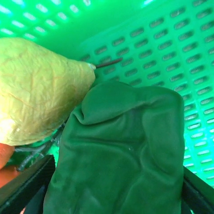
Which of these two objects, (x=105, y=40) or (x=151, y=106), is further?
(x=105, y=40)

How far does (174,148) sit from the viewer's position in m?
0.073

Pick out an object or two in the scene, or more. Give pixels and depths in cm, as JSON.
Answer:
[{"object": "yellow pear", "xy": [24, 89], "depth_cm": 7.7}, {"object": "green basket", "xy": [197, 67], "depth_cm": 10.0}]

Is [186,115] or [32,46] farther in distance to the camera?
[186,115]

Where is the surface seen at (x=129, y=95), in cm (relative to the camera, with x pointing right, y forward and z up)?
(1.0, 8.0, 0.5)

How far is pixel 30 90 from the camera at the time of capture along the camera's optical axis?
0.256 ft

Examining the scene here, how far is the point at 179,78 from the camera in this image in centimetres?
10.3

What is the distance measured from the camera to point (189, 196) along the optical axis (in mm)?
72

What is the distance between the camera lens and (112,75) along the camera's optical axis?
110mm

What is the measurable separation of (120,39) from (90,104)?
1.86 inches

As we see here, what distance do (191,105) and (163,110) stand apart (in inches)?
1.64

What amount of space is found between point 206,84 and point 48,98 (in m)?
0.088

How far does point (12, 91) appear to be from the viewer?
74mm

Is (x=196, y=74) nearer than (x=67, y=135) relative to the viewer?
No

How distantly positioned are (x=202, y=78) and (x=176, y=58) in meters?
0.020

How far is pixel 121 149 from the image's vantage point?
0.074m

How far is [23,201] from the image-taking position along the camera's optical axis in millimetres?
68

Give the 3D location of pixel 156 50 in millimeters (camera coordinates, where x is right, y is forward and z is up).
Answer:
(28, 101, 33)
